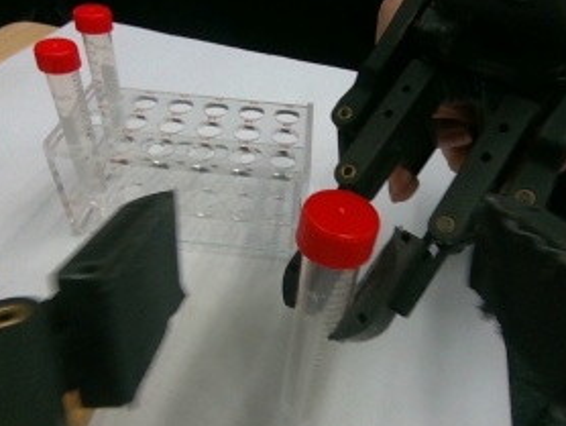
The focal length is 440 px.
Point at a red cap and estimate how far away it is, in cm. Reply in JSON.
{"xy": [341, 223], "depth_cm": 11.1}
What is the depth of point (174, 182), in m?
0.264
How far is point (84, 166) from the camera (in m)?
0.261
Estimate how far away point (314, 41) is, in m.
0.960
